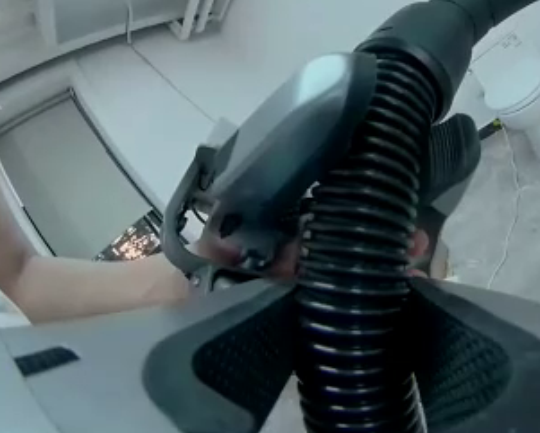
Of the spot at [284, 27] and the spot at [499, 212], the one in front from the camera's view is the spot at [499, 212].
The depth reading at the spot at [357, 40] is 1.70 m.
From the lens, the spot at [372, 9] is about 1.47 m away.
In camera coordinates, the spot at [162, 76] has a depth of 2.12 m.
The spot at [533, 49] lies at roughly 0.79 m from the camera.
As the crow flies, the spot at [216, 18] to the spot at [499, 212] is 2.93 m.
